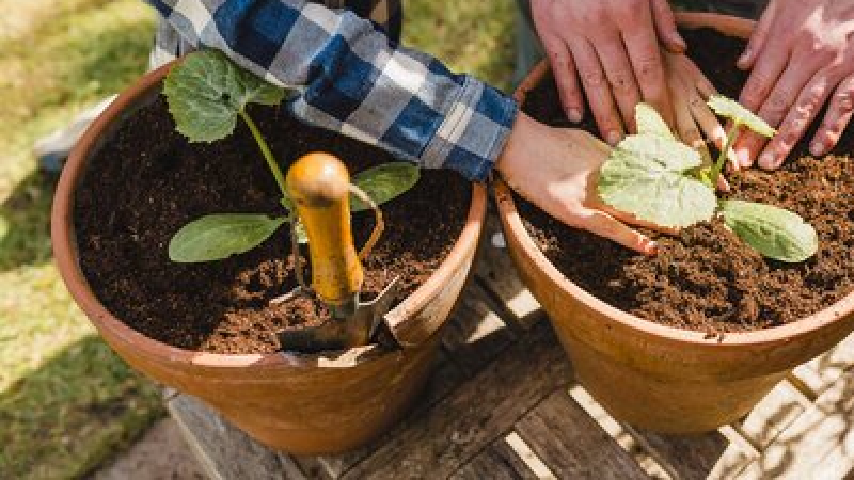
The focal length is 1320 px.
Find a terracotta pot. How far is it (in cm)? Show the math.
Position in the image: (278, 380)
Opposite edges: (52, 235), (415, 397)
Span in pixels = sqrt((415 - 52)^2 + (397 - 235)^2) = 398 px
Real span ≈ 28.4 cm
Distance from the camera = focal length * real span / span in pixels = 1320 * 28.4 / 398 = 94.2 cm
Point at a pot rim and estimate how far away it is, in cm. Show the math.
Position in the image: (206, 357)
Opposite edges: (52, 225), (423, 306)
Span in pixels = sqrt((423 - 52)^2 + (306 - 225)^2) = 380 px
Real span ≈ 27.7 cm
Distance from the camera = focal length * real span / span in pixels = 1320 * 27.7 / 380 = 96.2 cm
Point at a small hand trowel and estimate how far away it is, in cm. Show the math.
Position in the image: (331, 259)
Opposite edges: (317, 152), (342, 348)
Span in pixels = sqrt((342 - 317)^2 + (348 - 152)^2) = 198 px
Real span ≈ 12.1 cm
Distance from the camera = focal length * real span / span in pixels = 1320 * 12.1 / 198 = 80.7 cm
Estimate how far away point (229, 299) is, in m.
0.957
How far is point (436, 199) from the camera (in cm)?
100.8
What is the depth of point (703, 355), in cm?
90.2
